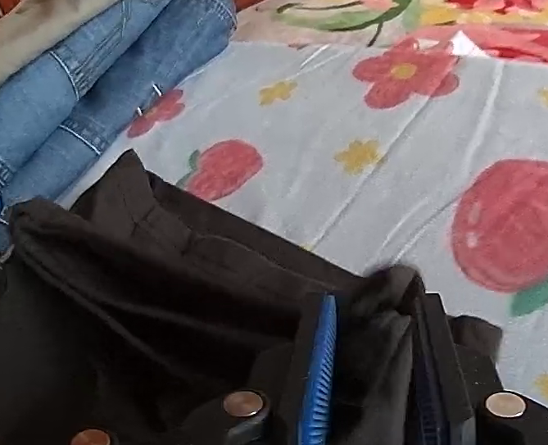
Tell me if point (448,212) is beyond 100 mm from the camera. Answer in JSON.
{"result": true}
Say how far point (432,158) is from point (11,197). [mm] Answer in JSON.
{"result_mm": 238}
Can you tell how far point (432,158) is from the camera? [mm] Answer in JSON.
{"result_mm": 258}
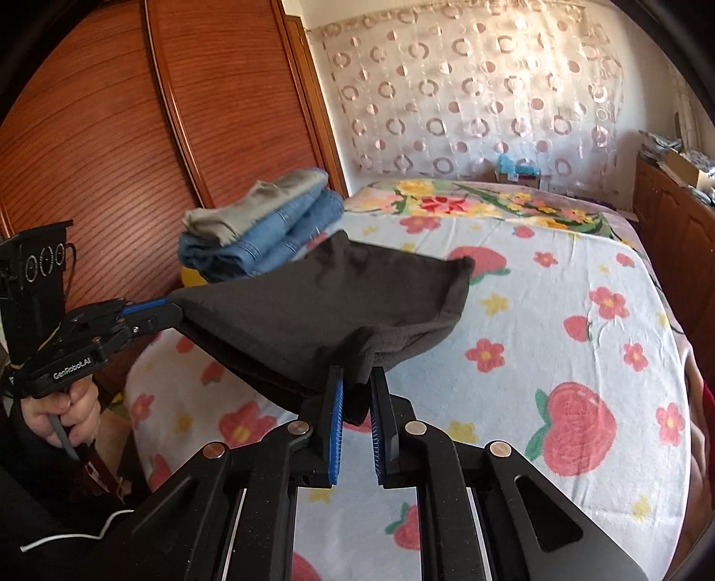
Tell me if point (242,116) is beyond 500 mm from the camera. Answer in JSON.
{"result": true}
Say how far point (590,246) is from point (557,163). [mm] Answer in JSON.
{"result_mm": 1618}
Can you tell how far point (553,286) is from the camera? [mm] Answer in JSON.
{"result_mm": 278}
